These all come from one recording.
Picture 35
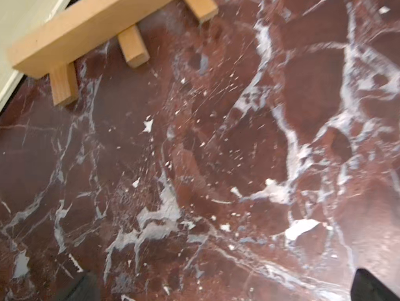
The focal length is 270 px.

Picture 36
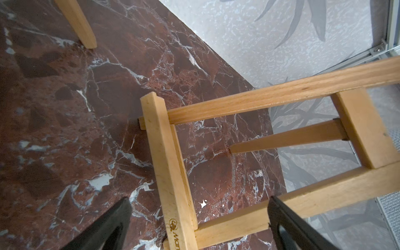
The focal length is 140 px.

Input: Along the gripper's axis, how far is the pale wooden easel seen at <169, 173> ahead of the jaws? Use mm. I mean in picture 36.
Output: 51
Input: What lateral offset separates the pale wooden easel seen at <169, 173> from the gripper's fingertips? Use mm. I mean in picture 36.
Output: 33 to the left
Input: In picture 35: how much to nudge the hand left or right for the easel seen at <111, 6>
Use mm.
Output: 96 to the left
